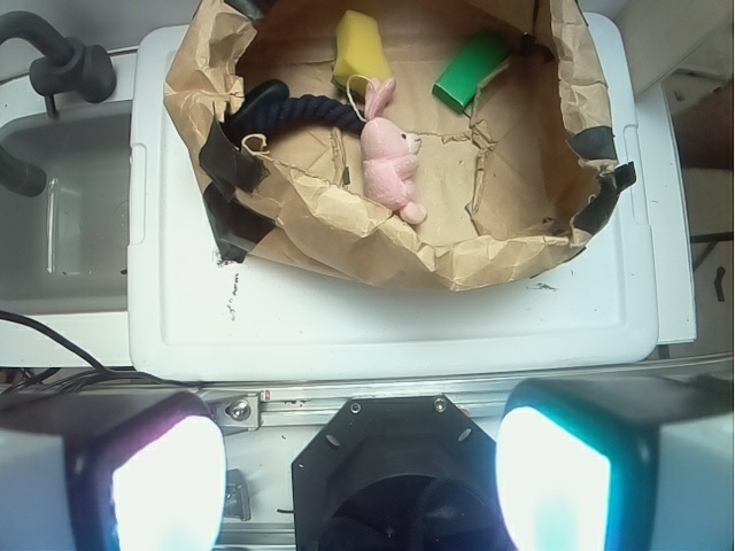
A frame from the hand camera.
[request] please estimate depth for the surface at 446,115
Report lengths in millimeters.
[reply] Somewhere near 294 mm.
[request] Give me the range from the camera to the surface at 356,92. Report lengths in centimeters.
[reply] 28.6 cm from the camera.
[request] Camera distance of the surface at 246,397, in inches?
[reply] The depth is 11.2 in.
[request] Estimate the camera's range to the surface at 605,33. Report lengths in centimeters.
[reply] I'd say 29.3 cm.
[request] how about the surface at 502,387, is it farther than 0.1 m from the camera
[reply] yep
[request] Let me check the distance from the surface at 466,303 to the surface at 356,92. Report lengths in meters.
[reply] My estimate is 0.181 m.
